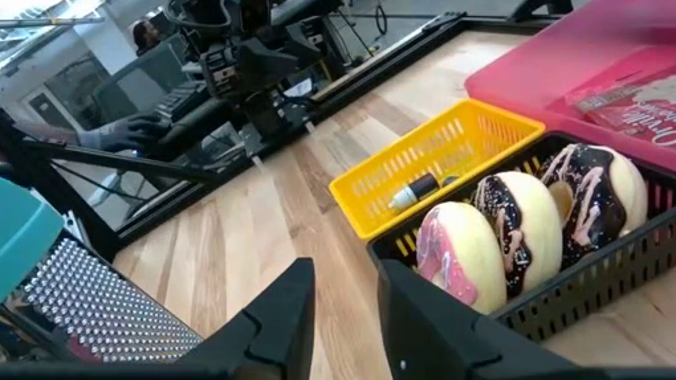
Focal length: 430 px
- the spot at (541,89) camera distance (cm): 43.9
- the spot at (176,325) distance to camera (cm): 25.3
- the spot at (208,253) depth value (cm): 55.9
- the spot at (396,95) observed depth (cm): 67.5
